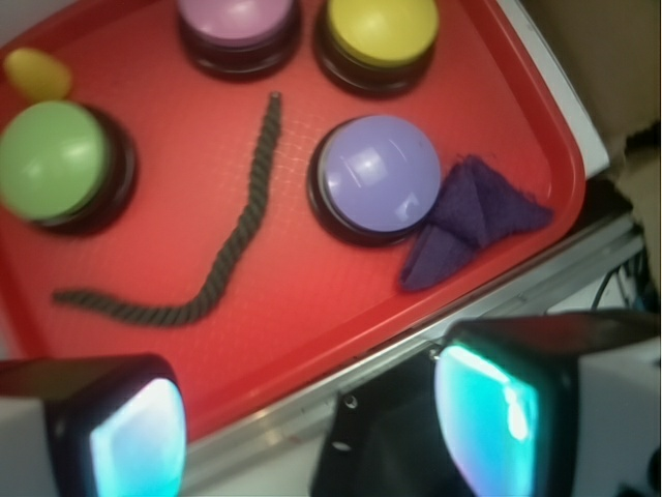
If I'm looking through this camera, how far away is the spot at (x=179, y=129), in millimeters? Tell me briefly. The range from the camera to the spot at (x=179, y=129) is 230 millimeters.
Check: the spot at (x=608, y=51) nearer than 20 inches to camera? Yes.
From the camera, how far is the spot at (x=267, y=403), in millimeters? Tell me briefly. From where the picture was taken, the spot at (x=267, y=403) is about 215 millimeters away.
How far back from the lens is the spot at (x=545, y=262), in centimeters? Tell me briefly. The distance between the lens and the spot at (x=545, y=262) is 23.5 centimeters.
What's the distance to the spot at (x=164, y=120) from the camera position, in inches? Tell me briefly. The spot at (x=164, y=120) has a depth from the camera of 9.1 inches.
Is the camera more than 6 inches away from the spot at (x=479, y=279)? Yes.
